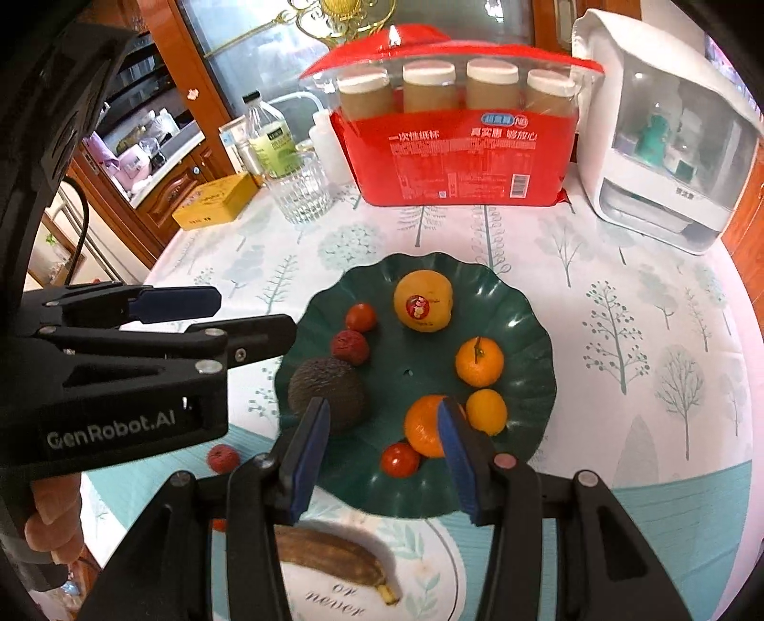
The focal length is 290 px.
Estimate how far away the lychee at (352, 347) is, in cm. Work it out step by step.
Physical size ≈ 3.6 cm
Edges: (332, 338), (369, 355)
Size in pixels = √((369 - 332)² + (355 - 338)²) = 41 px
Distance = focal length × physical size / size in pixels = 290 × 3.6 / 41 = 25.5 cm
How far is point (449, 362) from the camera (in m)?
0.251
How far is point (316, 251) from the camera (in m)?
0.368
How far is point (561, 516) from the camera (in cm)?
6.1
